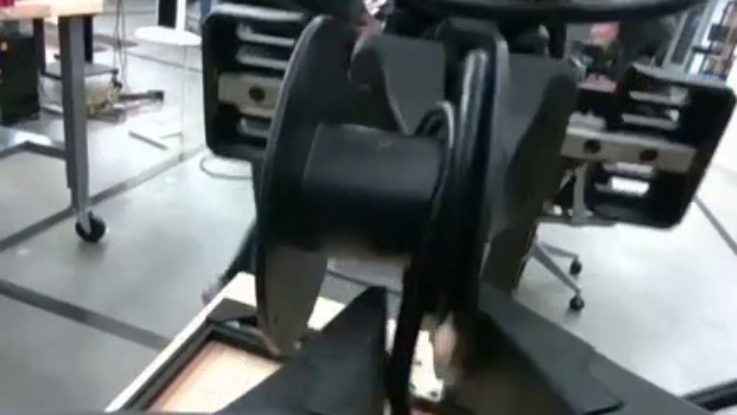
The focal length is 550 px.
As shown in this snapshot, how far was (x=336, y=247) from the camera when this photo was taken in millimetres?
105

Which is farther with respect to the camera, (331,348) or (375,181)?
(375,181)

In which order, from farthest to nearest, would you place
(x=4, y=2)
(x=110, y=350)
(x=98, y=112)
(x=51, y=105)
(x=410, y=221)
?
(x=98, y=112) → (x=51, y=105) → (x=110, y=350) → (x=4, y=2) → (x=410, y=221)

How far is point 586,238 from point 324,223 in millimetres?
3737

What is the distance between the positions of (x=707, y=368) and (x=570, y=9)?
2.821 m

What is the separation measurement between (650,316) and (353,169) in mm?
3090

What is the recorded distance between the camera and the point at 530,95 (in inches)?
6.39

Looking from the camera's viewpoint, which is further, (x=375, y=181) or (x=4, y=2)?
(x=4, y=2)

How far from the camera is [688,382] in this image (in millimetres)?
2328

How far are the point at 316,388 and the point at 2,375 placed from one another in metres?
2.106

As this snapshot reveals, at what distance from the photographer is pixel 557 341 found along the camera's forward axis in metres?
0.077

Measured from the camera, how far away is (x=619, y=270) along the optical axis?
10.413ft

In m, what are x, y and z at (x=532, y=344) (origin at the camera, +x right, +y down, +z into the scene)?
(0.023, 0.019, 0.075)

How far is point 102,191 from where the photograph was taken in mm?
2999

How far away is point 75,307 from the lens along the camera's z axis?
2093 mm

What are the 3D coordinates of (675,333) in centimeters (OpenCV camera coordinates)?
(151.6, 62.1, 266.3)

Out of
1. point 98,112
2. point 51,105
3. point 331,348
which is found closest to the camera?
point 331,348

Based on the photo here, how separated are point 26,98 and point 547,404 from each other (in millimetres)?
3931

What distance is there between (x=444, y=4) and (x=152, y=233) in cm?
274.1

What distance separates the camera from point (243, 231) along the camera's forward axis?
2.875 meters

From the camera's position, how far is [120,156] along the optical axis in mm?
3463

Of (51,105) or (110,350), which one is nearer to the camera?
(110,350)

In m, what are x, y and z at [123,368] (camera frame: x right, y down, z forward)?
(-0.840, 0.554, 1.866)
